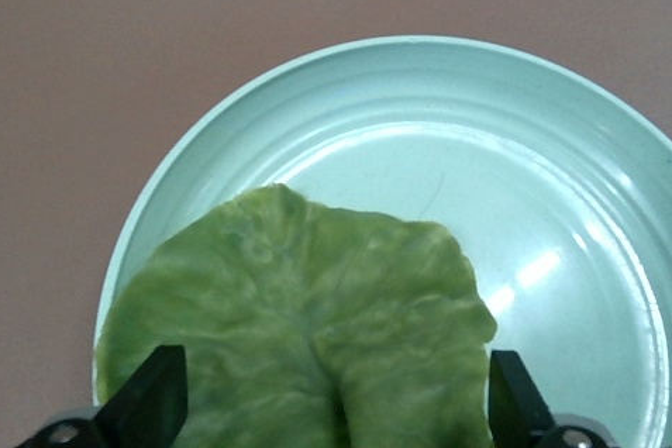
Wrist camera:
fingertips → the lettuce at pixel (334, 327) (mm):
24
